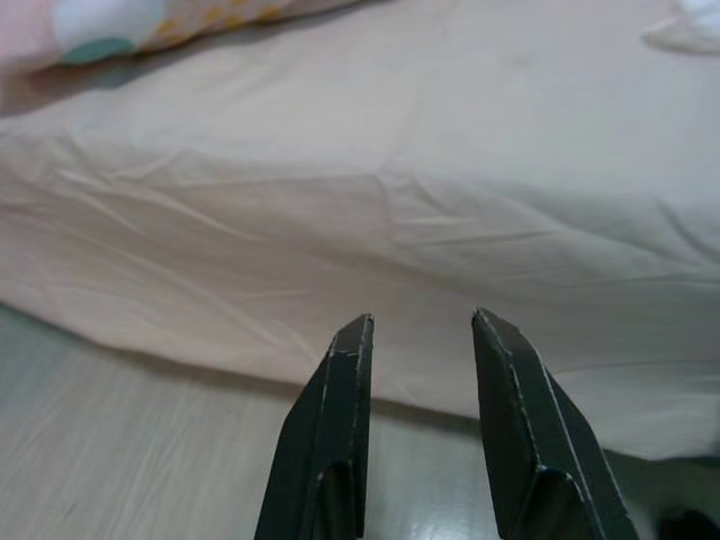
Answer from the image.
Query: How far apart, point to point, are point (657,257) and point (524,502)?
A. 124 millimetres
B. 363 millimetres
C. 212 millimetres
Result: C
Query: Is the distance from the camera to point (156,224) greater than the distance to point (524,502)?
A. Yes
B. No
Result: A
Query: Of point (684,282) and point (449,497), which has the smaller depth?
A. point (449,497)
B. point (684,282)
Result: B
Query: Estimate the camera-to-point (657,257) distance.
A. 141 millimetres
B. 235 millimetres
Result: B
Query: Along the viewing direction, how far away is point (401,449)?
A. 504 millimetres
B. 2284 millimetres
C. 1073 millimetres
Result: A
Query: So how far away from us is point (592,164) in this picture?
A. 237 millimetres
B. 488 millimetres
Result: A
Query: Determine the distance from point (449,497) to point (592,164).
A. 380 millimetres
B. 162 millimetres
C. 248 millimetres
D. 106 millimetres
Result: A
